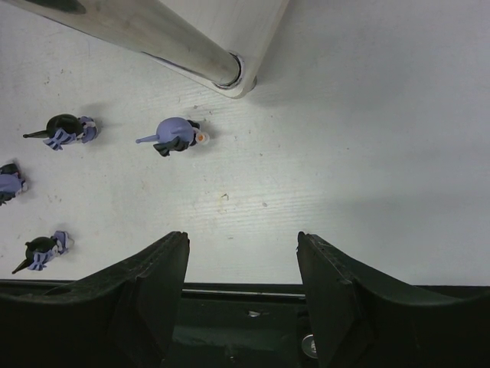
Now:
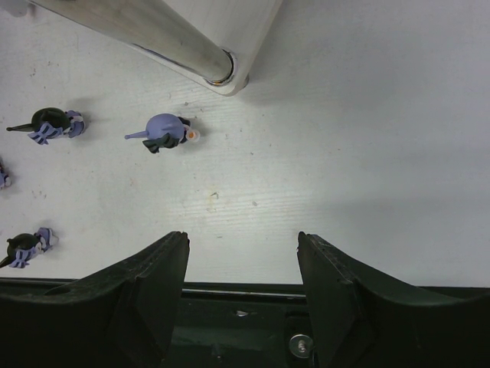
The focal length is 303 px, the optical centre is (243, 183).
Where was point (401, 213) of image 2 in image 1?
[413, 212]
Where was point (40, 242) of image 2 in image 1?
[56, 245]
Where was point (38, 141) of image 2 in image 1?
[53, 147]
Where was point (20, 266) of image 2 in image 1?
[38, 268]
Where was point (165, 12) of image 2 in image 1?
[173, 20]
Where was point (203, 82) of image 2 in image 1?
[211, 85]
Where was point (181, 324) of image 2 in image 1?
[194, 325]
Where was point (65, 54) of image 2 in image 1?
[77, 61]
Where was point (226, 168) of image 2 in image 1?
[235, 169]
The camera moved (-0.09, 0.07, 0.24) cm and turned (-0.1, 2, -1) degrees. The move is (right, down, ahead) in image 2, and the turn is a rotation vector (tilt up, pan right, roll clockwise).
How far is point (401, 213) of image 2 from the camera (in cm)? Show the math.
Match in image 1: (413, 212)
Lens distortion: small
Without the rotation = (413, 212) rotated by (0.1, -2, 1) degrees = (399, 214)
Shift in x = 399 - 401 = -2 px, too small to triangulate
Depth ≈ 29.5 cm
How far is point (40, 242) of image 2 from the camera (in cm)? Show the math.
Match in image 1: (56, 245)
Lens distortion: small
Without the rotation = (56, 245) rotated by (0.1, -2, 1) degrees = (40, 242)
Shift in x = 40 - 40 = 0 px, too small to triangulate
Depth ≈ 37.1 cm
